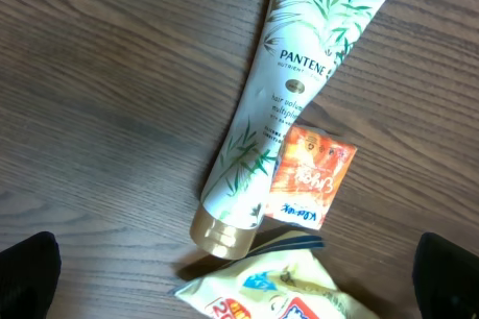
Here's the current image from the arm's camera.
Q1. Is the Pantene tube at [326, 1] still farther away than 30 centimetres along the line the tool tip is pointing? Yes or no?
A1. No.

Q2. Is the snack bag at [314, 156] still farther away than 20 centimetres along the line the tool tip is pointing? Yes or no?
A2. No.

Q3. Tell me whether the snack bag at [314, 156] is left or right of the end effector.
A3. Right.

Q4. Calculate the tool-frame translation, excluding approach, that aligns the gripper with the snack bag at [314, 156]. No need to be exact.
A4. 6 centimetres right, then 5 centimetres down.

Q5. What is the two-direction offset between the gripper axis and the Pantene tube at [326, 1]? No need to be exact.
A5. 6 centimetres right, then 5 centimetres up.

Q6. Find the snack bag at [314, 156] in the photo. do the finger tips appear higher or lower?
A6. Lower.

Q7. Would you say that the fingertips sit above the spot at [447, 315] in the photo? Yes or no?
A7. Yes.

